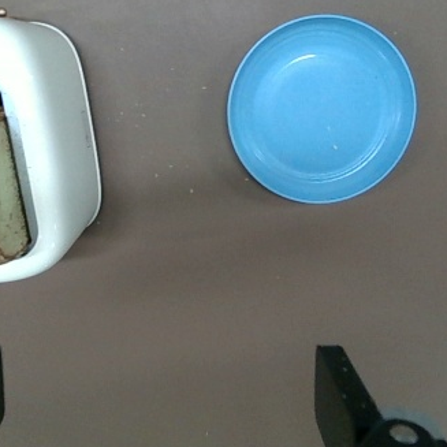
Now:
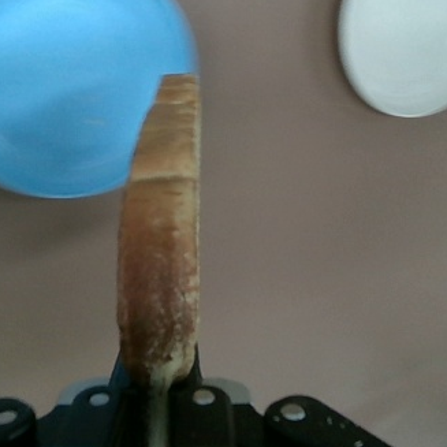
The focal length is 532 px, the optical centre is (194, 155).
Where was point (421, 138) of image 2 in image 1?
out of view
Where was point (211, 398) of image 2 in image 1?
on the gripper
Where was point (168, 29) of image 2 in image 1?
[399, 75]
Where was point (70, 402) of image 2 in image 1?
on the gripper
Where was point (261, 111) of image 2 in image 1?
out of view
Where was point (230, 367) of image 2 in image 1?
out of view
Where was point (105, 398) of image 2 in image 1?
on the gripper
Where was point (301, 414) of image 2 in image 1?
on the gripper
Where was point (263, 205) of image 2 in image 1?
out of view
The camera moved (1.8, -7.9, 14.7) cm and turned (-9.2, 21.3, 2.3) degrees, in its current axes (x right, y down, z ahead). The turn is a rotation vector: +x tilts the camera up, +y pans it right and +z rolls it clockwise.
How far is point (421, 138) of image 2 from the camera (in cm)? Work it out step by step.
Same point in image 1: out of view, so can't triangulate
Estimated depth ≈ 59.3 cm
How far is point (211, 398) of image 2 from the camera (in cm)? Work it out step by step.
Same point in image 1: it moves with the camera, so can't triangulate
Estimated depth ≈ 11.8 cm
